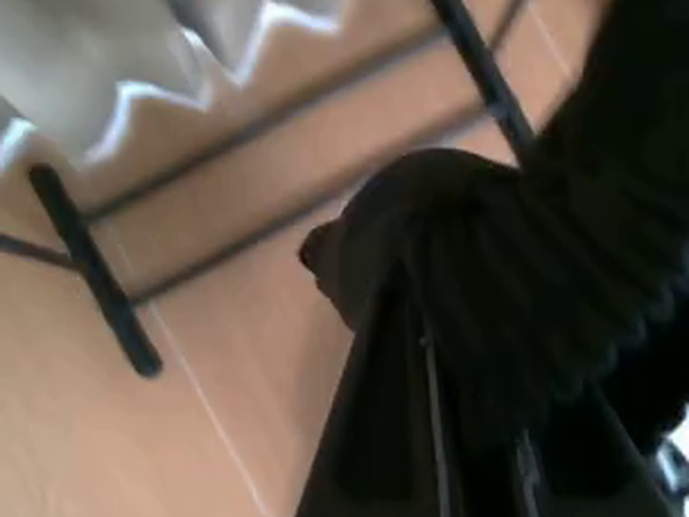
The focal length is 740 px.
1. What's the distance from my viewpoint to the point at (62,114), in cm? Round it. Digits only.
115
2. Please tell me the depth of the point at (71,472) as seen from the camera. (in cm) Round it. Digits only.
125
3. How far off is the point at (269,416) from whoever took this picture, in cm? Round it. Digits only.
126
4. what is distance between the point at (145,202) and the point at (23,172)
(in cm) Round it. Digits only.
21
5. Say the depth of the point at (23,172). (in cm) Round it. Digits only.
131
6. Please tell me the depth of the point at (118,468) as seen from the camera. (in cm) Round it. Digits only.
125
